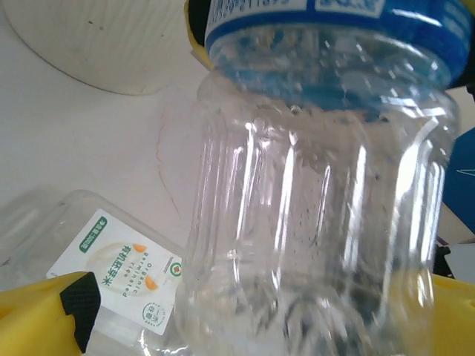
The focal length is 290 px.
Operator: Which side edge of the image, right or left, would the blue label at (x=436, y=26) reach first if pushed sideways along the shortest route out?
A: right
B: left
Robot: A
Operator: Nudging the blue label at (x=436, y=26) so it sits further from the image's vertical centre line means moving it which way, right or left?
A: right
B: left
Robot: A
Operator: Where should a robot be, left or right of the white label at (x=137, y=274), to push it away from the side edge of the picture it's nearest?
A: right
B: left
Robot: B
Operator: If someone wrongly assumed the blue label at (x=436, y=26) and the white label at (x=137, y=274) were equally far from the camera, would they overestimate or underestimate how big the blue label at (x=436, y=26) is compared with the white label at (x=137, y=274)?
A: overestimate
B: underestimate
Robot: A
